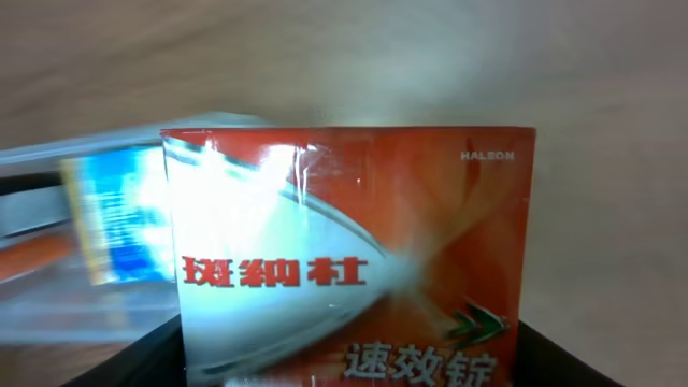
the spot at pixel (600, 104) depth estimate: 22.7 centimeters.
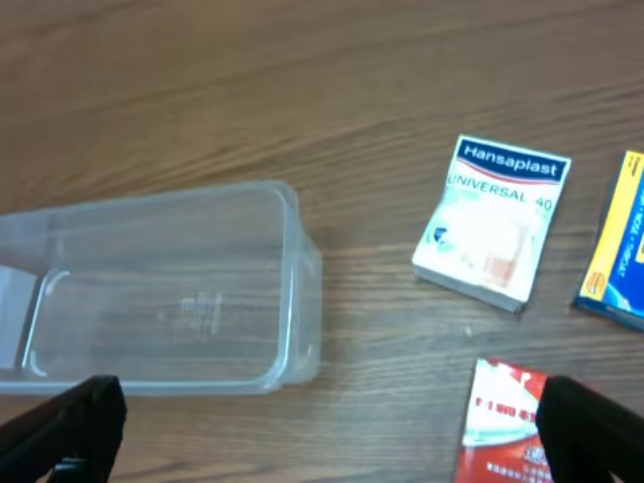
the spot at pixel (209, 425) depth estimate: 34.4 centimeters.
